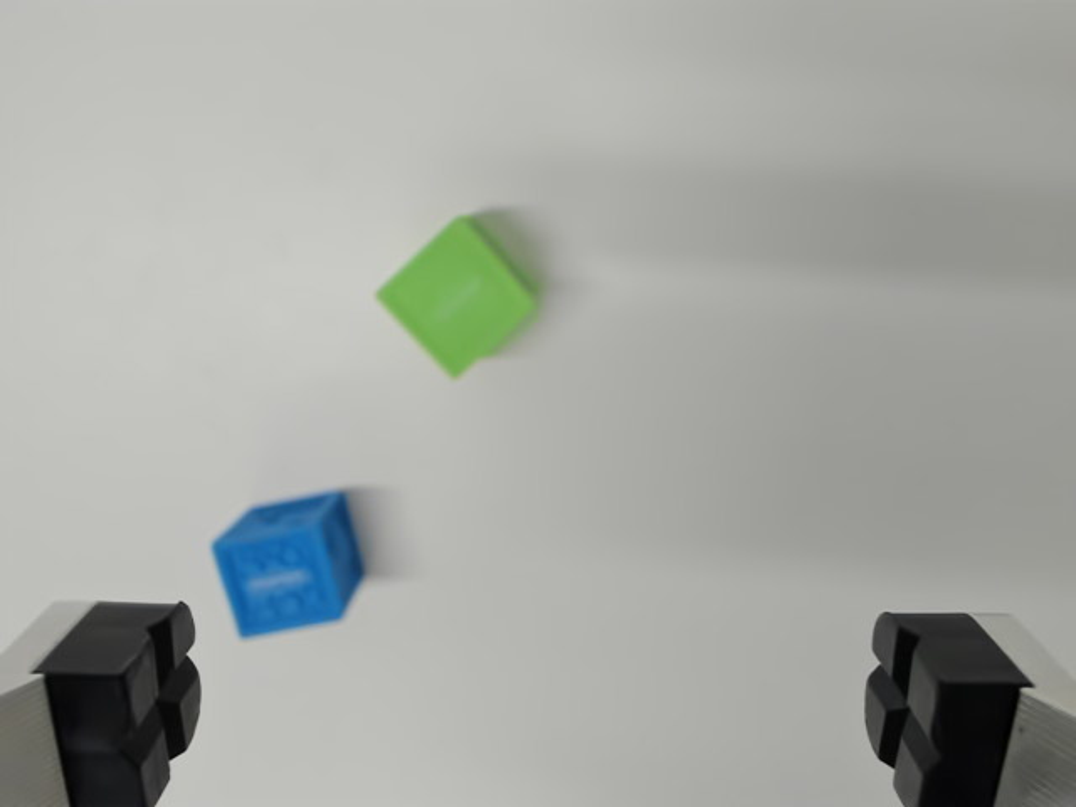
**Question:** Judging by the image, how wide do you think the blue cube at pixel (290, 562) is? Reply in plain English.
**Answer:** roughly 7.1 cm

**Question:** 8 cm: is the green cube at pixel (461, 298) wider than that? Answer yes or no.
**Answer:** no

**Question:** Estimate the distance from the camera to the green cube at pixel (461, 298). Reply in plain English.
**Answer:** Looks like 39.4 cm.

